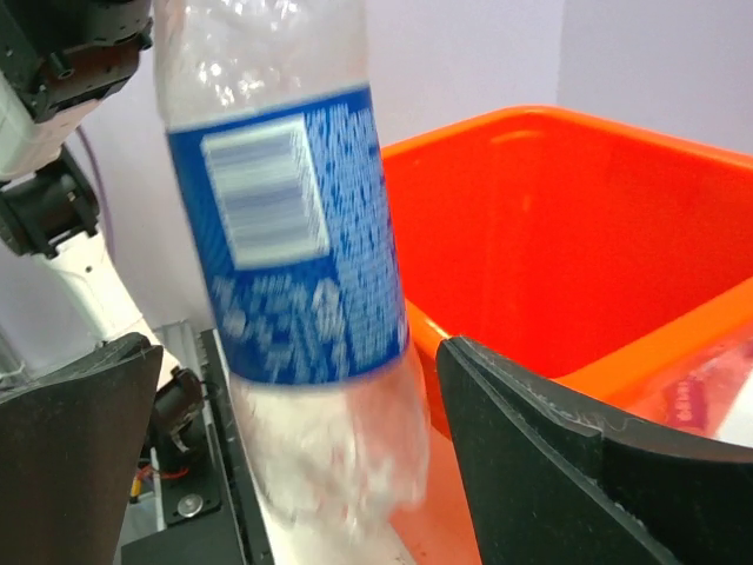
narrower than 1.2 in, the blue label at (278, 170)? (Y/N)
N

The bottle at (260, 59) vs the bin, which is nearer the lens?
The bottle

